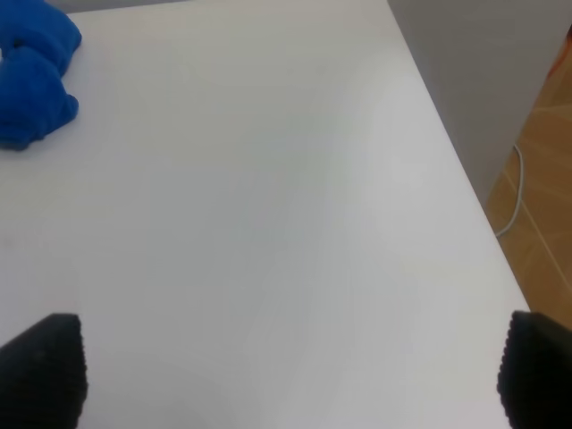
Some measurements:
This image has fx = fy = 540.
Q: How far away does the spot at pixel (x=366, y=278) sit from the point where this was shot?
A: 42.0 cm
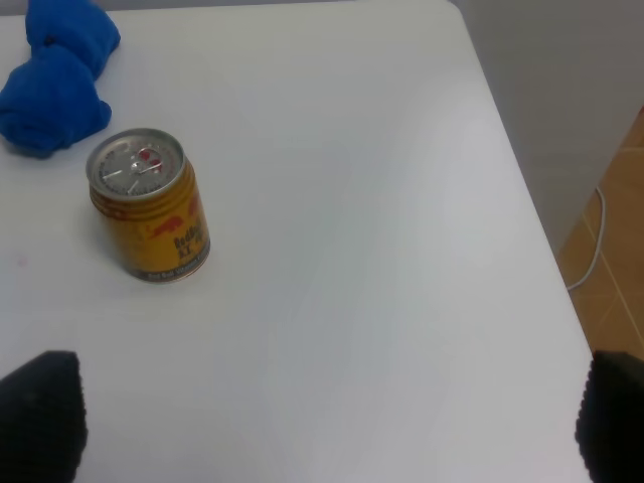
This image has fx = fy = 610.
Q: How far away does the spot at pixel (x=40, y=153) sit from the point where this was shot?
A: 50.6 cm
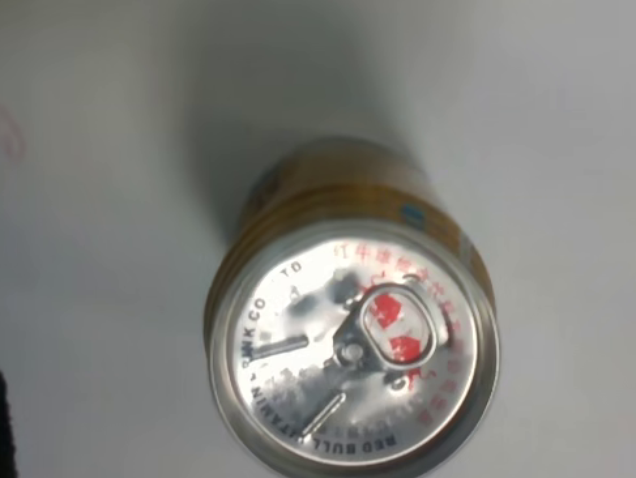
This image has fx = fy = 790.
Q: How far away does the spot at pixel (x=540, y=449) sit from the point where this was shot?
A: 26.1 cm
